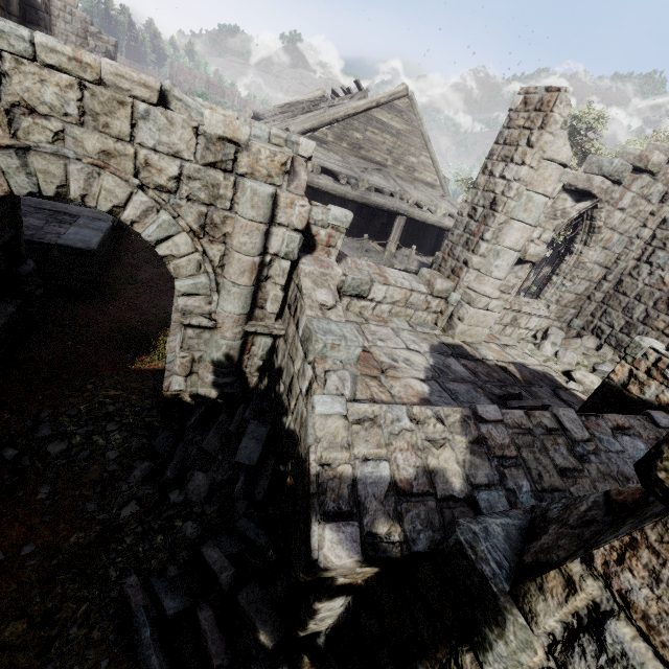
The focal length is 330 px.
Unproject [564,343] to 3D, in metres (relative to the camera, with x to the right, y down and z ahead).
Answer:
(6.92, 0.27, 10.05)

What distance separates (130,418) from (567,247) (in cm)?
1195

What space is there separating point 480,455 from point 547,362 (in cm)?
765

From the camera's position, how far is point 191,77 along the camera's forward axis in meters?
62.7

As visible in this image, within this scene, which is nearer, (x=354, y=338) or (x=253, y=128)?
(x=354, y=338)

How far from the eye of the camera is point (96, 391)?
241 inches

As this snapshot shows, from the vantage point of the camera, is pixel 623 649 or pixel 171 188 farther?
pixel 171 188

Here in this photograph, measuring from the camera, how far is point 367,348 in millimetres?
6457

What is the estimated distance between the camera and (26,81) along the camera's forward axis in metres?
3.55

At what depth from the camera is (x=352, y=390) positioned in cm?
434

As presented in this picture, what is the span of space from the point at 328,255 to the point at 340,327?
2.17m

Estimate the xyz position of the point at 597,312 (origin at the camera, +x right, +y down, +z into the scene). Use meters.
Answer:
(8.25, -0.70, 10.49)

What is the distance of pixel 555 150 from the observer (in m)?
6.81

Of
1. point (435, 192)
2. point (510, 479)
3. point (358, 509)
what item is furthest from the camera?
point (435, 192)

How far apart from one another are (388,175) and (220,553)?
14622mm

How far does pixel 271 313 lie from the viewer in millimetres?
5941

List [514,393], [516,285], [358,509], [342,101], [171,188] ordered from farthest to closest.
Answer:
1. [342,101]
2. [516,285]
3. [514,393]
4. [171,188]
5. [358,509]

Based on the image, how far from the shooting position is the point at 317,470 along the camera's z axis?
2715mm

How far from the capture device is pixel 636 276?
9.70 metres

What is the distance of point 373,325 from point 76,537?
5923 mm

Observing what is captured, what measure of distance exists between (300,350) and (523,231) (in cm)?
589

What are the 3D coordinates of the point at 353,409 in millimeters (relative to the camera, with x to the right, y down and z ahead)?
(185, 716, 3203)

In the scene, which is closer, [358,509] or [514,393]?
[358,509]
